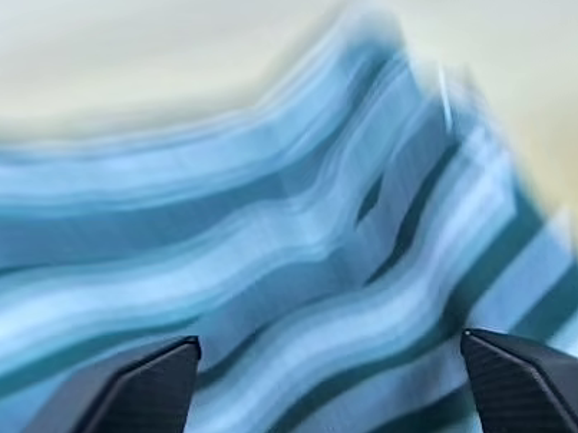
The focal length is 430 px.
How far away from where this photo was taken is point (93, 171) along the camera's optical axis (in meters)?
0.153

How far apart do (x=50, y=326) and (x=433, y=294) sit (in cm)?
10.2

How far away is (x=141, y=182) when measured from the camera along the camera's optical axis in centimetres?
15.1

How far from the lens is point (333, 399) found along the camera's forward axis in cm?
10.3

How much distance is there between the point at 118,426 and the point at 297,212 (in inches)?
3.67

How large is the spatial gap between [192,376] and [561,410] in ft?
0.228

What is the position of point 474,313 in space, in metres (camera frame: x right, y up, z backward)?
(0.050, -0.026, -0.110)

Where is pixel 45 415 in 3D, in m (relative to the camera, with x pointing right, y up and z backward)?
(-0.035, -0.029, -0.064)

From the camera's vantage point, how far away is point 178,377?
84 millimetres

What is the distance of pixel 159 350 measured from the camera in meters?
0.083

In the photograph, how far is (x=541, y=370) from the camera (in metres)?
0.060

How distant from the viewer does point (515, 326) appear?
107 millimetres

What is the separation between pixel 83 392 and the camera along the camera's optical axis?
0.067 metres

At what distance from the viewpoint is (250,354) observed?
0.115 metres

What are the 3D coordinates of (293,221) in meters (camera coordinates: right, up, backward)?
(0.002, -0.002, -0.144)
